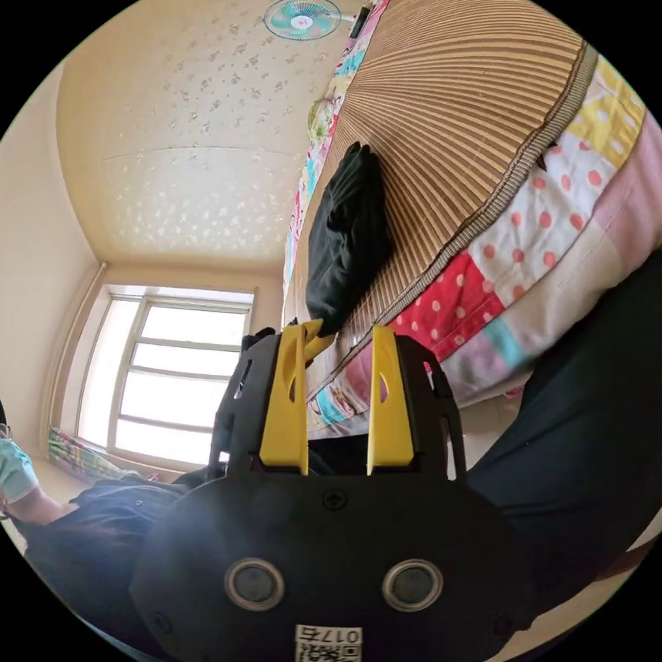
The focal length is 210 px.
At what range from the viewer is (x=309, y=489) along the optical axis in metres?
0.046

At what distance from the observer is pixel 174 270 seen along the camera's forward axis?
77.13 inches

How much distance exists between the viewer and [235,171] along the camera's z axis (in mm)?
1285

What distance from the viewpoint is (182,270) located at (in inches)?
78.52

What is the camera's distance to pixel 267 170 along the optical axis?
133.2 cm

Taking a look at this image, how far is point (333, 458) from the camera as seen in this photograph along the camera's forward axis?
62.0 centimetres

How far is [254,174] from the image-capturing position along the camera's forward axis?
52.76 inches
